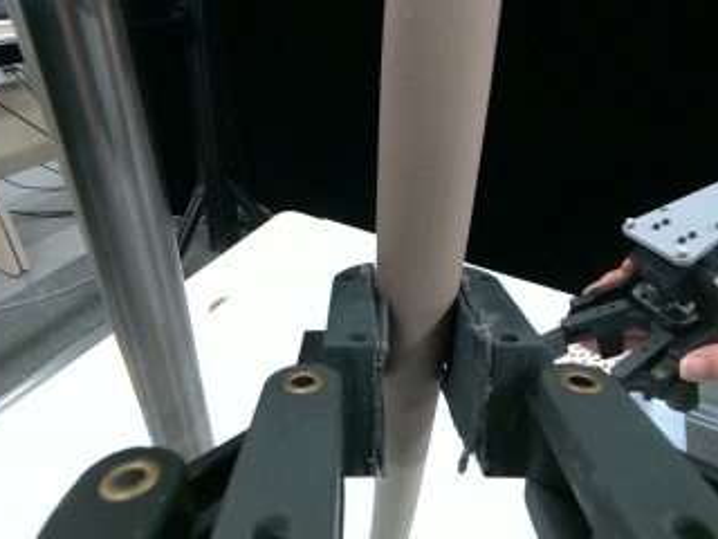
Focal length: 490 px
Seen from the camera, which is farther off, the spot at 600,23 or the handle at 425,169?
the spot at 600,23
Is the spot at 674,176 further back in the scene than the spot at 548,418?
yes
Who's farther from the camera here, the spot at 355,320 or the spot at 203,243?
the spot at 203,243
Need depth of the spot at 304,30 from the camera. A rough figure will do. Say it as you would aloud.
one thousand two hundred fifty-eight millimetres
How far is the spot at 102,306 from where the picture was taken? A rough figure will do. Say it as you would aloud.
one thousand four hundred fifty-three millimetres
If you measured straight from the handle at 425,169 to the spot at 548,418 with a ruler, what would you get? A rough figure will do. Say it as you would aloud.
forty-one millimetres
